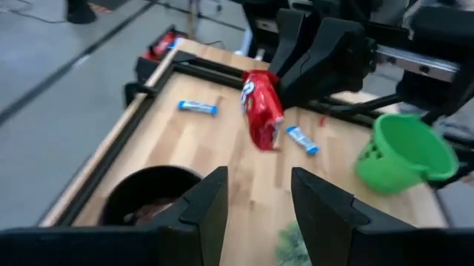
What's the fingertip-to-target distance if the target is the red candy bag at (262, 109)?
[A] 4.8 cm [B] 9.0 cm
[A] 4.8 cm

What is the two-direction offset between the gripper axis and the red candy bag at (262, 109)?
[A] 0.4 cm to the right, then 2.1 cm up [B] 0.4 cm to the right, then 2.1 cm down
[A] 0.4 cm to the right, then 2.1 cm up

